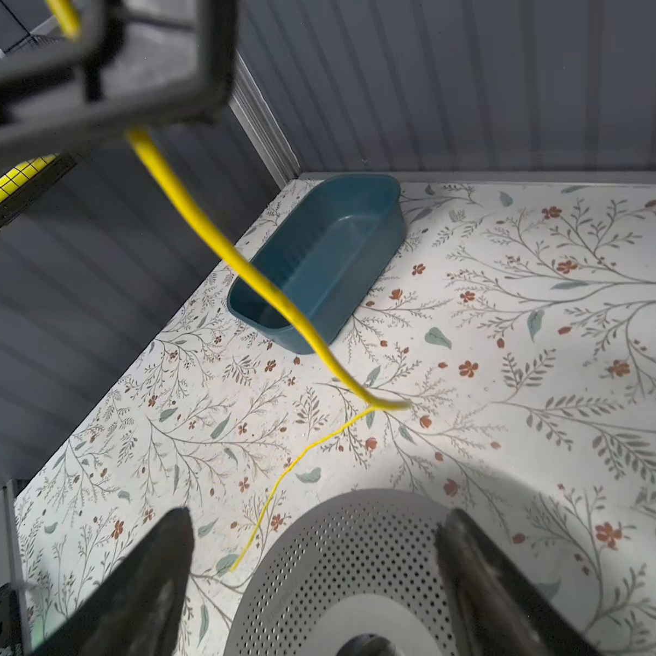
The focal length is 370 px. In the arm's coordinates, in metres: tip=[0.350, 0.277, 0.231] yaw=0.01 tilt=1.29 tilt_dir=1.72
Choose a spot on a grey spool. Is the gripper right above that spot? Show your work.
Grey spool: at (355, 554)
Where the gripper would land: (465, 639)
Gap right in the image ~ -0.046 m
Gap up in the image ~ 0.035 m
Image right, in the arm's axes = (cos(yaw), sin(yaw)) = (cos(0.01), sin(0.01)) = (1.000, 0.010)
Image up, in the arm's axes = (-sin(yaw), cos(yaw)) = (-0.010, 1.000)
Move = gap right * image right + gap up * image up = -0.046 * (1.000, 0.010) + 0.035 * (-0.010, 1.000) = (-0.046, 0.035) m
Target = tip + move = (0.350, 0.277) + (-0.046, 0.035) = (0.304, 0.312) m
Length of the move = sqrt((-0.046)**2 + 0.035**2) = 0.058 m
Lined up (within 0.02 m)? 0.058 >= 0.02, so no
